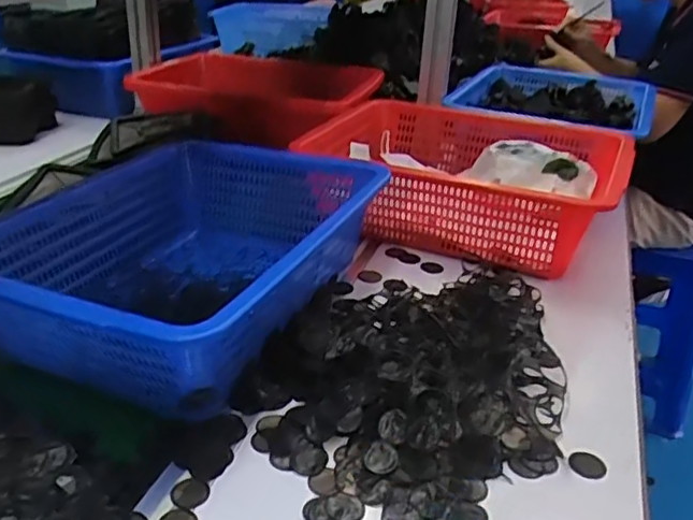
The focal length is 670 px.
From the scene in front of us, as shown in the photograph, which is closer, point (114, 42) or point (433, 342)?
point (433, 342)

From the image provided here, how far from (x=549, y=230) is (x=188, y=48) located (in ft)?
2.619

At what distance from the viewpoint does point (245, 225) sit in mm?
808

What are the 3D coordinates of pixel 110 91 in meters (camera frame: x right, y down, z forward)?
(-0.434, -0.309, 1.204)

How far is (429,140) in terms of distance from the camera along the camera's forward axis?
39.95 inches

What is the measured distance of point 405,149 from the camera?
1.042m

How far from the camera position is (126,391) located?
0.542 meters

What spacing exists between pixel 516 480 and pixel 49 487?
33.5 centimetres

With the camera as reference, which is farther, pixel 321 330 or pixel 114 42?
pixel 114 42

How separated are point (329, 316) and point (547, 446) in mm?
240

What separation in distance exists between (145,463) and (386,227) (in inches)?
16.97

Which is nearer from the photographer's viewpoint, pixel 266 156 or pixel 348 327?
pixel 348 327

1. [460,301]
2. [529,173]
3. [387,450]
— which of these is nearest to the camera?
[387,450]

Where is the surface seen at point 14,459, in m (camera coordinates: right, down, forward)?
(-0.223, 0.134, 0.438)

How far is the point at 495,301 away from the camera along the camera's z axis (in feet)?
2.314

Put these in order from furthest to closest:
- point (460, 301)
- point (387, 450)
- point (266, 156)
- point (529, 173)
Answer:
point (529, 173), point (266, 156), point (460, 301), point (387, 450)

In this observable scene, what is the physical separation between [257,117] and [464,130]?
32.8cm

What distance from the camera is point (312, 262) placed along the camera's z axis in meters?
0.683

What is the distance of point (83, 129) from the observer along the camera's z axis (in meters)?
1.154

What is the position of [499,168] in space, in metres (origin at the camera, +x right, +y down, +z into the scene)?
(0.212, -0.128, 0.941)

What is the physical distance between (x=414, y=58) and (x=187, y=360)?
832 mm

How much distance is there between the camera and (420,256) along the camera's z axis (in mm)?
841

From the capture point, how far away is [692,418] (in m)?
1.661
